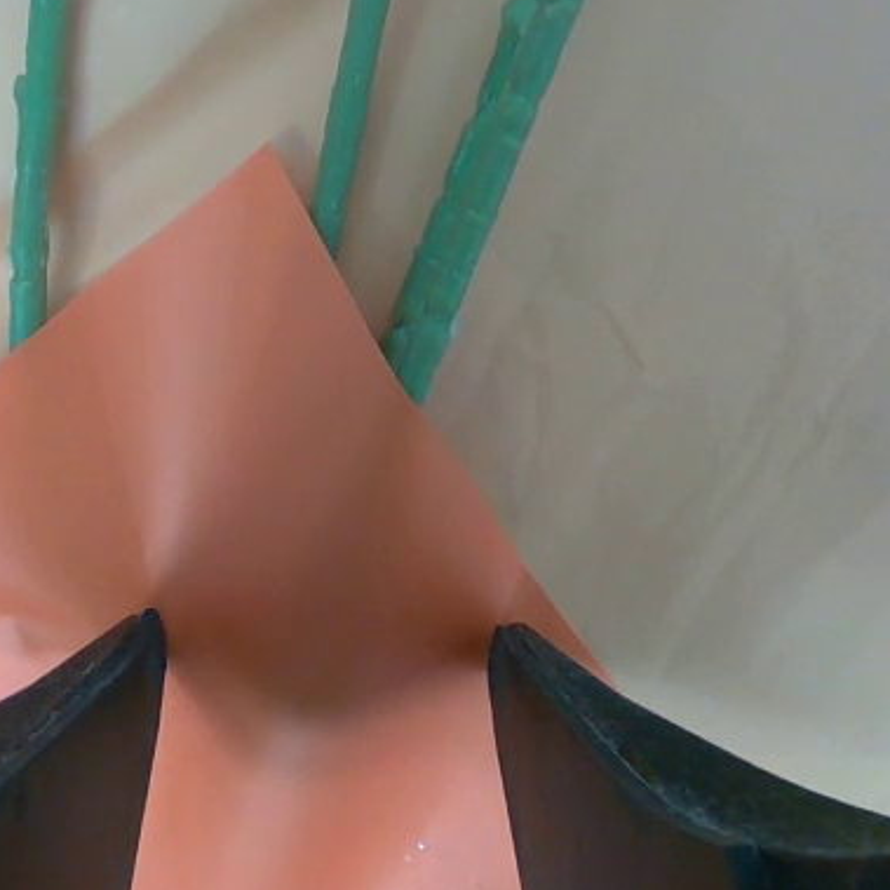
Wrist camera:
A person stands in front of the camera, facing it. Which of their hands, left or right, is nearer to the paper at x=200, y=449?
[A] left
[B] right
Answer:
B
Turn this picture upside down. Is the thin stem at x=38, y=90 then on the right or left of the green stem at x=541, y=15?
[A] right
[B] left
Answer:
A
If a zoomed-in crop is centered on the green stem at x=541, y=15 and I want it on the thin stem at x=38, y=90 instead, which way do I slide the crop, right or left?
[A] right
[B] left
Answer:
B
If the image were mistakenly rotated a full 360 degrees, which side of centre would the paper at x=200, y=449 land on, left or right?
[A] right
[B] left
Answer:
B
